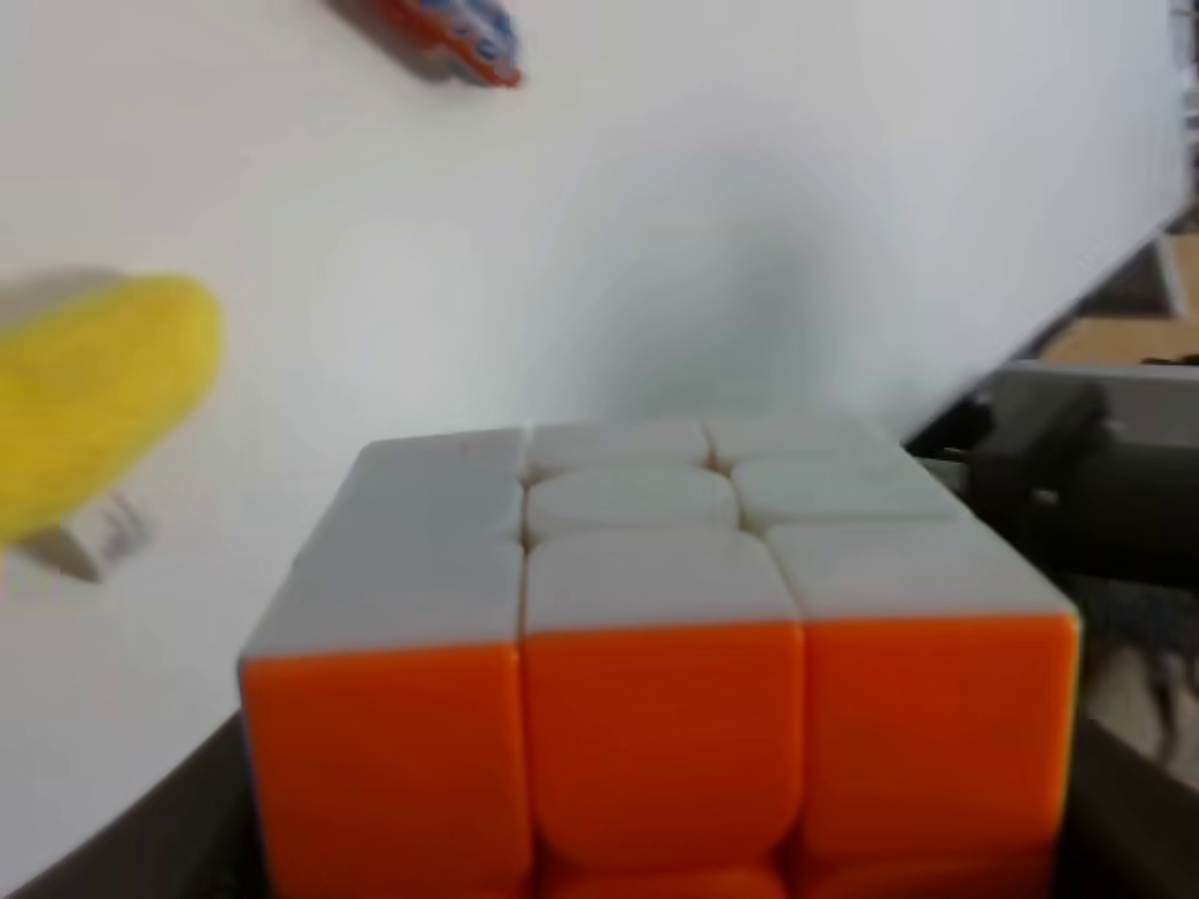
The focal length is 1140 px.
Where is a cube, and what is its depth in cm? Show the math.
Location: (664, 637)
Edges: (529, 705), (802, 693)
Size in the image = √((802 − 529)² + (705 − 693)²) = 273 px
True size ≈ 1.7 cm
Depth = focal length × true size / size in the image = 1140 × 1.7 / 273 = 7.1 cm
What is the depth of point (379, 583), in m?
0.081
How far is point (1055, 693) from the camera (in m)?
0.073
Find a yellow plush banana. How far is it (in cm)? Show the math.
Location: (105, 369)
Edges: (60, 309), (127, 467)
Size in the image = √((127 − 60)² + (467 − 309)²) = 172 px
True size ≈ 4.0 cm
Depth = focal length × true size / size in the image = 1140 × 4.0 / 172 = 26.5 cm
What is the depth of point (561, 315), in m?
0.409
